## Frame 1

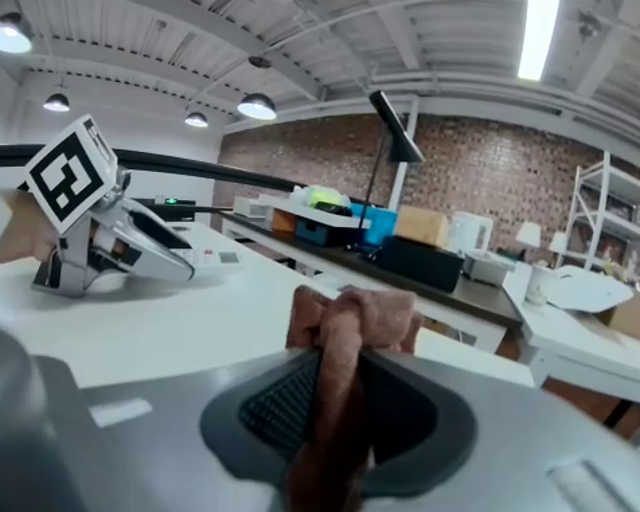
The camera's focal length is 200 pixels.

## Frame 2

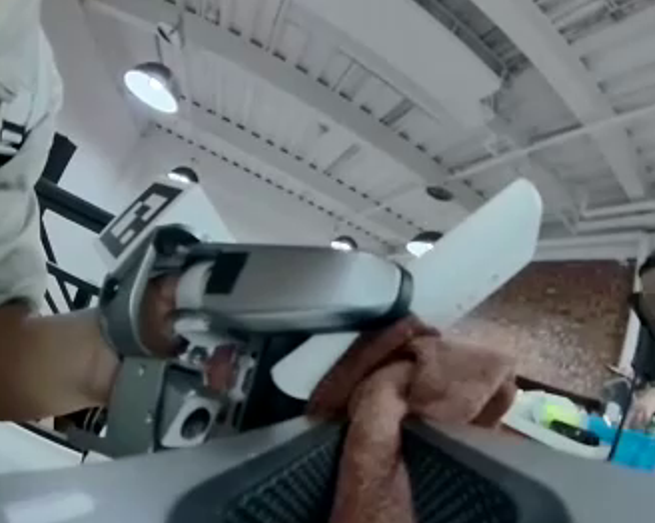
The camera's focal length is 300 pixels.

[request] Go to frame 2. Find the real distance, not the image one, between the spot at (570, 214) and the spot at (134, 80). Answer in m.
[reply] Roughly 4.19 m.
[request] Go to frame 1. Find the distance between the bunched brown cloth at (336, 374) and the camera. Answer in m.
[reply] It's about 0.10 m away.
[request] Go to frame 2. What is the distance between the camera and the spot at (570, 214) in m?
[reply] It's about 2.51 m away.
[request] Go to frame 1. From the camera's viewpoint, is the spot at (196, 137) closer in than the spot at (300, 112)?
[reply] nope
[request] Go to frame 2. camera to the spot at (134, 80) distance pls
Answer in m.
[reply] Depth: 2.07 m.
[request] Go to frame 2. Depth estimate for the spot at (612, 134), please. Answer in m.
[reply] Estimated at 1.48 m.
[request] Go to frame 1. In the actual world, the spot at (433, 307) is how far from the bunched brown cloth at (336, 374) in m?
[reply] About 0.41 m, straight-line.
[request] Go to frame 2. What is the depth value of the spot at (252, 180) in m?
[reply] 5.83 m.
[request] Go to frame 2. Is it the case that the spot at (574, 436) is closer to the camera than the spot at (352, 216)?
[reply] yep
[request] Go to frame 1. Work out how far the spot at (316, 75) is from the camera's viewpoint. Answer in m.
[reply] Depth: 2.79 m.
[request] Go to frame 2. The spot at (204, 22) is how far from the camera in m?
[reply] I'd say 2.44 m.
